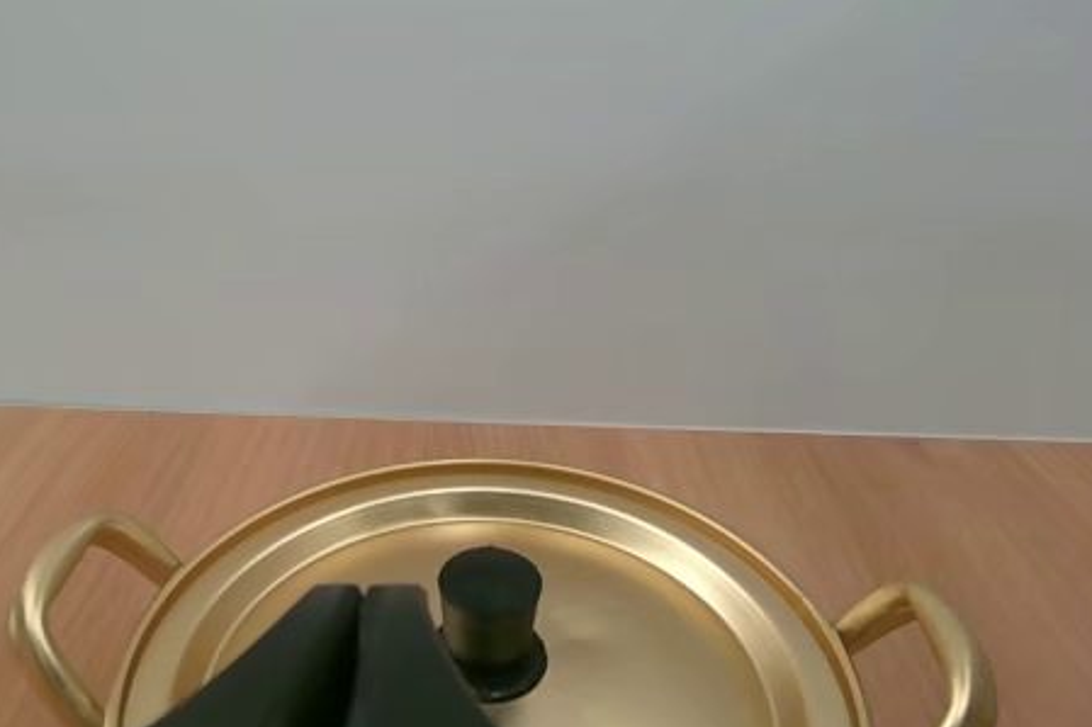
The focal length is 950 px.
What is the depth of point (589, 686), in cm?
21.6
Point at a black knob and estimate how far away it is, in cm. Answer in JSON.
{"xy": [492, 587], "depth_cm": 20.4}
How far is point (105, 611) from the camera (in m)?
0.328
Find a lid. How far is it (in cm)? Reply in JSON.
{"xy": [691, 708], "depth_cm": 21.2}
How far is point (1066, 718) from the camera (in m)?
0.296
